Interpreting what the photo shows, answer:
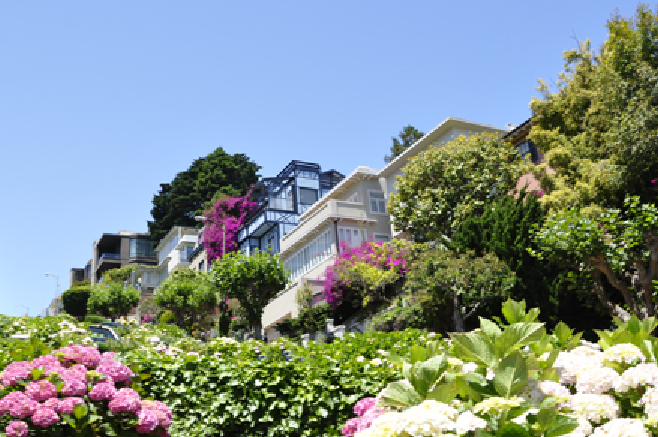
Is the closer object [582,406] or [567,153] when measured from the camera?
[582,406]

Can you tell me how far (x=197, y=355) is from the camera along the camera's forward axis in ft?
27.5

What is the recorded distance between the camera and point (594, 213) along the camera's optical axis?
1979 centimetres

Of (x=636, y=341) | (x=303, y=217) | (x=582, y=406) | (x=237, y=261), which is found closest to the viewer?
(x=582, y=406)

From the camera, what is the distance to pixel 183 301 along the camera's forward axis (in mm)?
38608

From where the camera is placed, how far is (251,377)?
24.9ft

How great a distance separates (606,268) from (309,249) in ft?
84.6

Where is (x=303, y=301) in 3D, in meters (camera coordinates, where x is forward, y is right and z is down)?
(36.46, -1.43, 4.63)

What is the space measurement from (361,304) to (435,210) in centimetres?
651

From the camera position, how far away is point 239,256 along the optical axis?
28197 mm

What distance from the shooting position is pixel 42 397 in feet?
20.9

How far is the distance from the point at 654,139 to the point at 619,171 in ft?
4.88

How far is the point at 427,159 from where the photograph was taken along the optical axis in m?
29.0

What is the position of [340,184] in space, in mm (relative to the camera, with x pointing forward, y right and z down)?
(41126, 745, -2140)

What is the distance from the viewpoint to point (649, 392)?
335 cm

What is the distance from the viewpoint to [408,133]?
56752mm

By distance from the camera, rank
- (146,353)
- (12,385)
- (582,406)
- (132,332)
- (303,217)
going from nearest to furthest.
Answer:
1. (582,406)
2. (12,385)
3. (146,353)
4. (132,332)
5. (303,217)

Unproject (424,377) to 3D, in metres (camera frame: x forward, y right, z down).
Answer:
(3.81, 0.55, 0.92)

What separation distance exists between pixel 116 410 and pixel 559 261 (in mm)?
13859

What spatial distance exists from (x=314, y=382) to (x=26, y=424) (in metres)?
2.99

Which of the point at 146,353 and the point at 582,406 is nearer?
the point at 582,406

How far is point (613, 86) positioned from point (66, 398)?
739 inches
